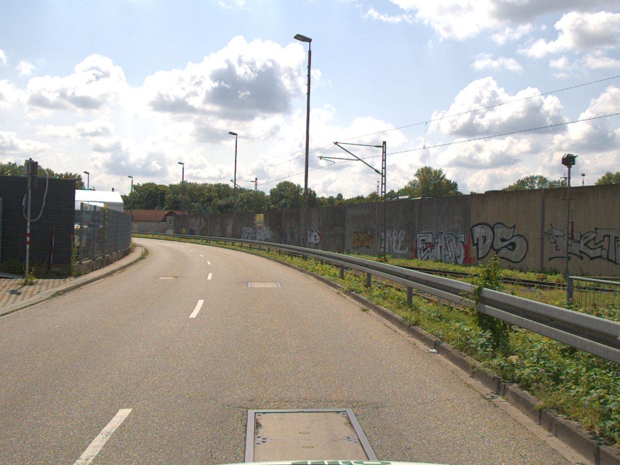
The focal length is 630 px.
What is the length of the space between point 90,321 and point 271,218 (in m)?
64.4

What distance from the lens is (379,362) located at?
7520 mm

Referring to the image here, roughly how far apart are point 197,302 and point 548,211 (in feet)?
72.3

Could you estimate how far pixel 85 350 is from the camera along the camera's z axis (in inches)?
322

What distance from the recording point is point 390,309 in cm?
1181

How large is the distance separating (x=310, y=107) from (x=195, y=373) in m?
23.5

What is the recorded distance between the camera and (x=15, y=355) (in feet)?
25.7

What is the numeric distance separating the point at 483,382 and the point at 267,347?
9.71 feet

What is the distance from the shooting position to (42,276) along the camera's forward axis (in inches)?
741

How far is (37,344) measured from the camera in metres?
8.60

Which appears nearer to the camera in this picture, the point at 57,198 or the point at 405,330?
the point at 405,330

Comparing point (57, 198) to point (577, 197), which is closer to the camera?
point (57, 198)

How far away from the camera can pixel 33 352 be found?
26.5 feet

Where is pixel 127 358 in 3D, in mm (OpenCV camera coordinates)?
(-2268, 1486, 7769)

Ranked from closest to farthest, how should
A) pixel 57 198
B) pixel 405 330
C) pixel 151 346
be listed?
pixel 151 346, pixel 405 330, pixel 57 198

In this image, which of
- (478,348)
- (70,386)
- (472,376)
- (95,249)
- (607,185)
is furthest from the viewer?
(607,185)

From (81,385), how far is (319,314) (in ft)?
20.2

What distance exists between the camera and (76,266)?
19797 mm

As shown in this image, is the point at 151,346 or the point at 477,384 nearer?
the point at 477,384

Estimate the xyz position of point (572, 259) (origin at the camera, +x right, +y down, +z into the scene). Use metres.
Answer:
(12.22, 1.18, 29.21)

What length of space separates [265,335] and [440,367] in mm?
3162

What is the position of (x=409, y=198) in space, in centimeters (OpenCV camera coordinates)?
(720, -232, 4524)

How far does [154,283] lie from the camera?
62.0 feet
